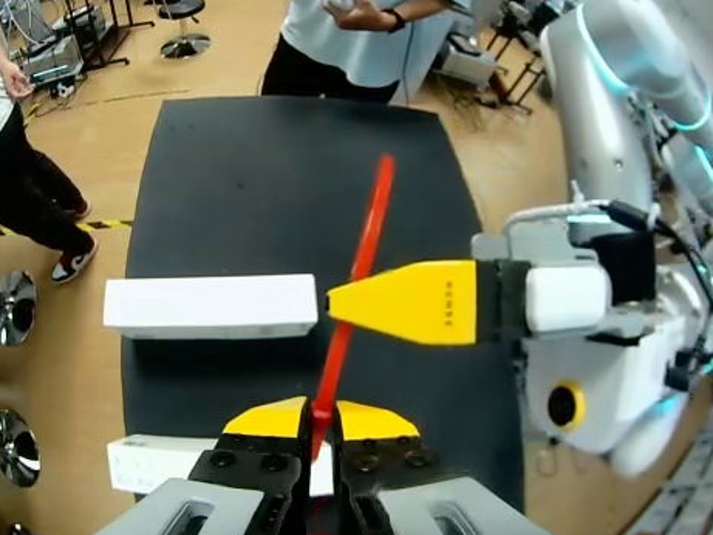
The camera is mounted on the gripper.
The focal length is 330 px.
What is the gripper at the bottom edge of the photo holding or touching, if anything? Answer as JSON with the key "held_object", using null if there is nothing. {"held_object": "long thin red strip"}
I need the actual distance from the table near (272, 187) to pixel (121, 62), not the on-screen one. 217.5 cm.
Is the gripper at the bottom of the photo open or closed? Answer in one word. Closed
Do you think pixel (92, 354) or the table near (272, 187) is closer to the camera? The table near (272, 187).
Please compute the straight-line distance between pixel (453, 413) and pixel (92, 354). 130.7 cm.
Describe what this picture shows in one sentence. A robot's wrist camera looks down over a black table with white boxes and a long red strip on it, while a second robot arm with a yellow-tipped gripper reaches in from the right and people stand nearby.
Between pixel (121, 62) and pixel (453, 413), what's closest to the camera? Pixel (453, 413).
